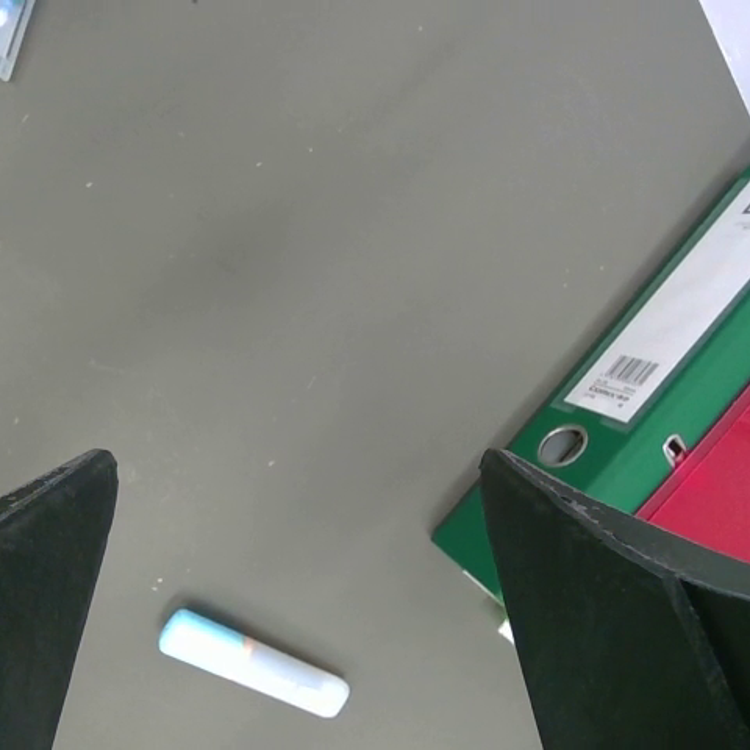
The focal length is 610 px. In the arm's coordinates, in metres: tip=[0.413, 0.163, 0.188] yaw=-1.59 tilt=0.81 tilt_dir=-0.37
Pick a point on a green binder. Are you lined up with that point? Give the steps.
Green binder: pixel (655, 391)
Spot straight below the gripper: (188, 380)
Offset right in the picture ≈ 0.233 m
Offset up in the picture ≈ -0.006 m
Picture right, in the arm's axes = (cos(yaw), sin(yaw)) = (cos(-1.59), sin(-1.59)) = (-0.019, -1.000)
Picture up, in the arm's axes = (-sin(yaw), cos(yaw)) = (1.000, -0.019)
Move = offset right × picture right + offset up × picture up = 0.233 × (-0.019, -1.000) + (-0.006) × (1.000, -0.019) = (-0.010, -0.233) m
Target = tip + move = (0.413, 0.163) + (-0.010, -0.233) = (0.403, -0.070) m
Distance to move = √((-0.010)² + (-0.233)²) = 0.233 m
Lined up (within 0.02 m)? 0.233 ≥ 0.02, so no
